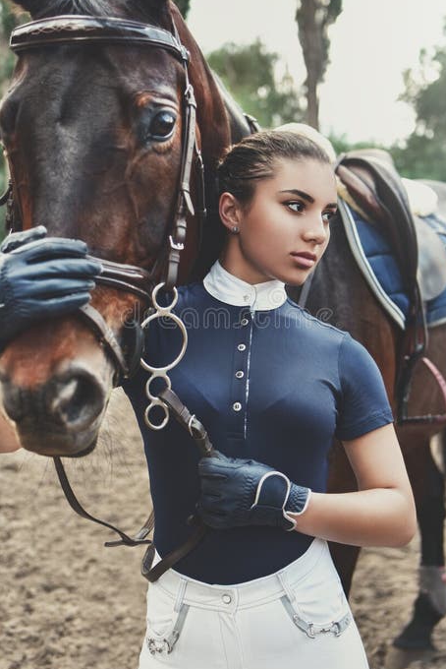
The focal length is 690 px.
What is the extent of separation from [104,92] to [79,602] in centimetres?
282

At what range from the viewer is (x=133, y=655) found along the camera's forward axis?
2965 mm

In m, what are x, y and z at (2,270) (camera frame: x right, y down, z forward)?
(-0.32, -0.09, 1.02)

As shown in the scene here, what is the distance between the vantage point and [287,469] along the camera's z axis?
123 cm

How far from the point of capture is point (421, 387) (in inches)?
91.3

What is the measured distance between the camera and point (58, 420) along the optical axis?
3.27ft

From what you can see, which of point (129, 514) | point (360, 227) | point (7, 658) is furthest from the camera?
point (129, 514)

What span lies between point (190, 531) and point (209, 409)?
235 mm

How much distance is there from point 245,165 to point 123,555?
3147 millimetres

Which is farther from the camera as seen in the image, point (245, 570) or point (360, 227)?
point (360, 227)

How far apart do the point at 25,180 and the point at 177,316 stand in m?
0.35

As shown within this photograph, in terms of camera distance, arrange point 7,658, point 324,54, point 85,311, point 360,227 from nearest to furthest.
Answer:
point 85,311
point 360,227
point 7,658
point 324,54

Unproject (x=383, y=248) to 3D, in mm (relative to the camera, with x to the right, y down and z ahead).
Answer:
(492, -263, 2109)

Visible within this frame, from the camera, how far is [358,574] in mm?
3671

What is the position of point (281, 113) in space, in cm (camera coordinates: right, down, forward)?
(156, -589, 1830)

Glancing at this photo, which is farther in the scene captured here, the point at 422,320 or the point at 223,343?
the point at 422,320

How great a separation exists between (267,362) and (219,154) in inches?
24.5

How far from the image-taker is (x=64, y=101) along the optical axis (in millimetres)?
1170

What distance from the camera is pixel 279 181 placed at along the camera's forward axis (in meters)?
1.19

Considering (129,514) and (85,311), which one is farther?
(129,514)

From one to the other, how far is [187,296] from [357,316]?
80 cm

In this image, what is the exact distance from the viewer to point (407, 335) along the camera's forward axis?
2.17m

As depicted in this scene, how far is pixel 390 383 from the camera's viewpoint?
2.09 metres
